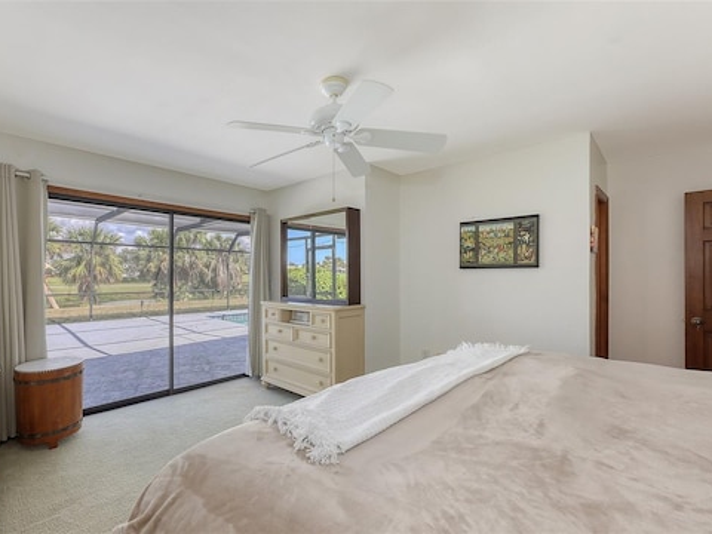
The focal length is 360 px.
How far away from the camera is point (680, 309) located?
373 cm

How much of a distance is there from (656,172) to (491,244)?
1.73 m

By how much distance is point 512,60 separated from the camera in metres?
2.03

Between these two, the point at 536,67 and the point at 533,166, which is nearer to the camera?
the point at 536,67

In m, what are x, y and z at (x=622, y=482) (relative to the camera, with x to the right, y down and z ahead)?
(0.73, 0.60, 1.09)

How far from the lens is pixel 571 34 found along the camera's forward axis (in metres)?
1.84

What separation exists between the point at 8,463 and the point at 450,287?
401cm

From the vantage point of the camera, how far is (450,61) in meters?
2.02

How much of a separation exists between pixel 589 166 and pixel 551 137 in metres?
0.39

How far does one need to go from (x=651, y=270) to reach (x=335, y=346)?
319 cm

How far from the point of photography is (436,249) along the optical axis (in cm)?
406

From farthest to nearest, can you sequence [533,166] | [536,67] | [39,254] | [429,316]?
[429,316]
[533,166]
[39,254]
[536,67]

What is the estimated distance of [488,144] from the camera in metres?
3.36

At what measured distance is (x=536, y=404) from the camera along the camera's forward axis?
163cm

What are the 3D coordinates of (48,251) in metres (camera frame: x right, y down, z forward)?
(-3.07, -0.15, 3.19)

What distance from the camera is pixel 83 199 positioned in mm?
3105

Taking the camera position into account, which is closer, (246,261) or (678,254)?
(678,254)

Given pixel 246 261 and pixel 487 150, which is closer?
pixel 487 150

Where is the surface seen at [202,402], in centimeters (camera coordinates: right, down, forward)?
(-163, 142, 356)

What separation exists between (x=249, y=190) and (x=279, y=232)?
69 cm

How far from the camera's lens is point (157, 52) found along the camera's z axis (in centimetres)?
175

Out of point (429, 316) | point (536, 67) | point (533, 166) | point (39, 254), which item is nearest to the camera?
point (536, 67)

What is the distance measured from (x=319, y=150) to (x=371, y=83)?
181 centimetres
